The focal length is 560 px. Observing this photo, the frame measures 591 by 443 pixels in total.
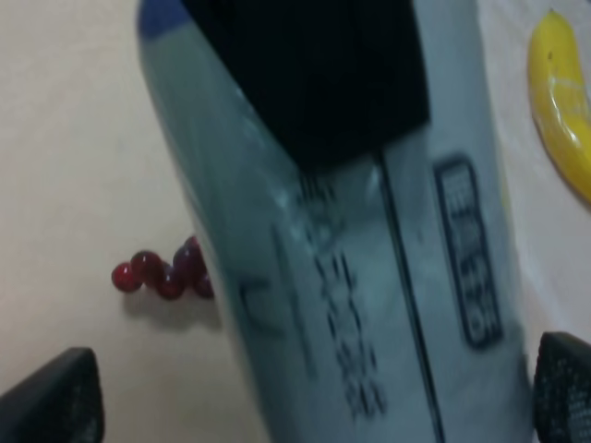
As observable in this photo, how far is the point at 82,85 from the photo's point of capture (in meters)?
0.430

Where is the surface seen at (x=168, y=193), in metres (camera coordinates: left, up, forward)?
(0.092, 0.021, 0.403)

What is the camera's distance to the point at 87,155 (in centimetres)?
40.9

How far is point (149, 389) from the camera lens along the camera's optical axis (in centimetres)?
35.0

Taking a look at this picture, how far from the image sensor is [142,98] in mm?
430

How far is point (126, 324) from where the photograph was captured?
365mm

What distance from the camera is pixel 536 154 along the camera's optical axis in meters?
0.441

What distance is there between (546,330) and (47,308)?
0.330 m

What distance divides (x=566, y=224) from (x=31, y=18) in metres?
0.440

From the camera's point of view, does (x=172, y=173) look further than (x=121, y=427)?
Yes

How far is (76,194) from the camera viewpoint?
0.397m

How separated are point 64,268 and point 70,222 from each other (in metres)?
0.032

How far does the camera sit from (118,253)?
38.3cm

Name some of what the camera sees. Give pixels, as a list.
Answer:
- can (369, 277)

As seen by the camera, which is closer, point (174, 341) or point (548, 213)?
point (174, 341)

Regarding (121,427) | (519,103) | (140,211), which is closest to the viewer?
(121,427)

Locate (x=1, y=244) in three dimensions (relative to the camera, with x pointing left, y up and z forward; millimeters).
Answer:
(197, -15, 379)
